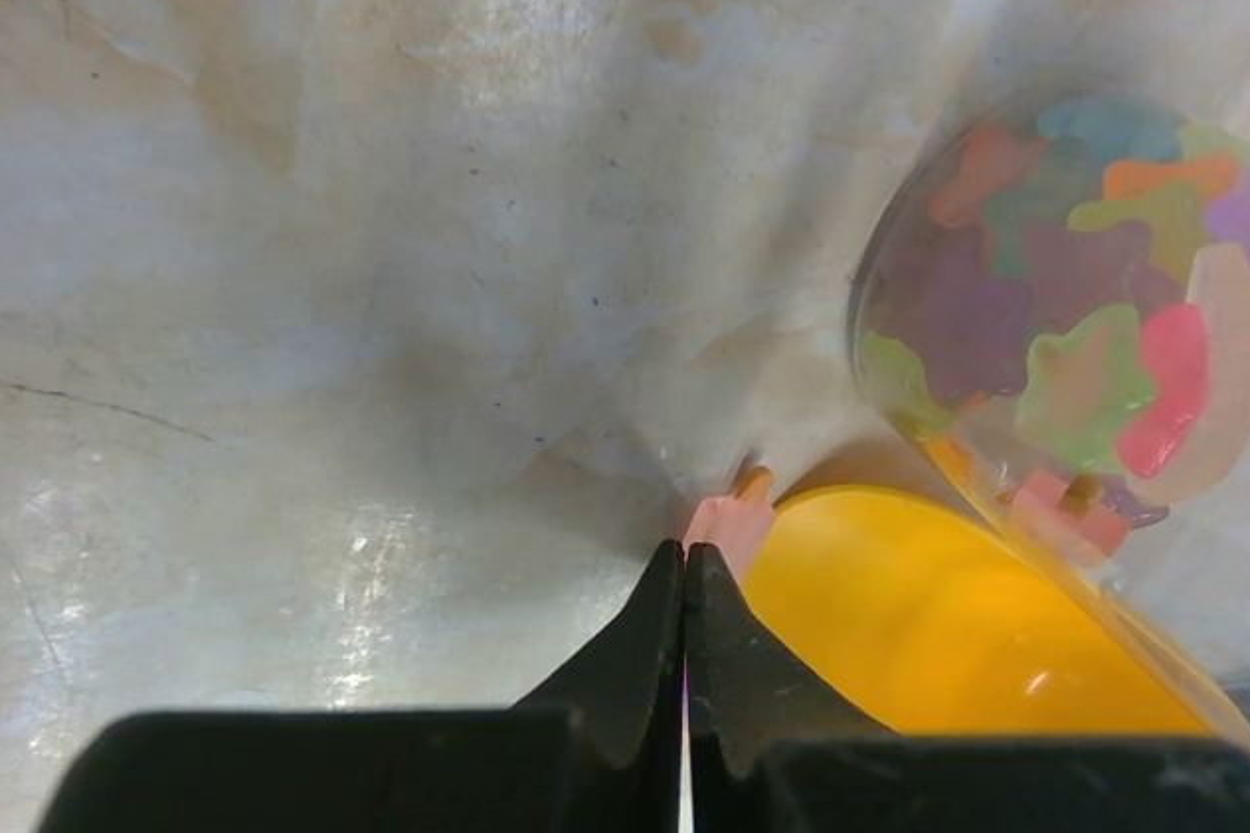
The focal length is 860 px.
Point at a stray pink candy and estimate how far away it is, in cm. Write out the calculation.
Location: (1171, 333)
Opposite edges: (1149, 477), (1188, 305)
Span in the image = √((1188 - 1149)² + (477 - 305)²) = 176 px
Real span ≈ 2.2 cm
Distance from the camera = focal length · real span / span in the image = 860 · 2.2 / 176 = 10.8 cm
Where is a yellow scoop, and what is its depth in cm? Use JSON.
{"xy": [904, 602], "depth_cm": 17.3}
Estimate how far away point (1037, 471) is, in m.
0.115
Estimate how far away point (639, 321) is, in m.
0.116
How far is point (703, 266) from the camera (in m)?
0.115
